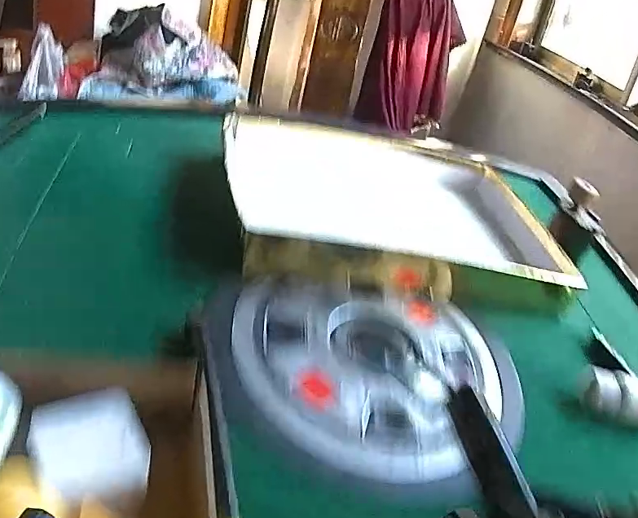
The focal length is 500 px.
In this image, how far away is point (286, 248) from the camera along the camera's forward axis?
350 mm

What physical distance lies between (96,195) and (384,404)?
30.0 cm

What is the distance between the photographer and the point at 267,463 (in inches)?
9.36

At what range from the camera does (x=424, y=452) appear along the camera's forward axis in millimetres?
267

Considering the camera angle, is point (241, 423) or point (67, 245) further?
point (67, 245)

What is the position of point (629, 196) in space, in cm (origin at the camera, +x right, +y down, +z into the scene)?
(91.6, -23.5, 127.8)

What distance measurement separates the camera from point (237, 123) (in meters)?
0.516

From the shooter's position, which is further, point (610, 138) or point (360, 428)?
point (610, 138)

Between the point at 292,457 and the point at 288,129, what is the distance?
376mm

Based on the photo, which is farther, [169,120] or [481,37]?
[481,37]

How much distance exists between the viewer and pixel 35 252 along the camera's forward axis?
32.9 cm

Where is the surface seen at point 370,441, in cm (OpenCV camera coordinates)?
(3.0, 10.0, 26.4)

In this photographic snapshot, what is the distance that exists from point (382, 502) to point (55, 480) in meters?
0.162

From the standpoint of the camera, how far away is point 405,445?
26.8cm

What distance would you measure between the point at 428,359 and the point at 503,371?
6.4cm

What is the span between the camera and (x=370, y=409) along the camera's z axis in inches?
11.16

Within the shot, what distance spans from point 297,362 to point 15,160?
14.34 inches

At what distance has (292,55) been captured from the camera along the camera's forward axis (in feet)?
6.633

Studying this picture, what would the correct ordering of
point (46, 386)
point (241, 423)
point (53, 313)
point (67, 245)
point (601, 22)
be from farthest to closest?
point (601, 22)
point (67, 245)
point (53, 313)
point (241, 423)
point (46, 386)

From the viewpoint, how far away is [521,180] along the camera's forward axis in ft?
2.398

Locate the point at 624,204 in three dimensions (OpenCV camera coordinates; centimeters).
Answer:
(90.6, -21.3, 129.4)

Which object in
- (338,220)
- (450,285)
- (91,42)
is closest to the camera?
(450,285)

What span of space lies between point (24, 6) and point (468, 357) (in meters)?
2.221
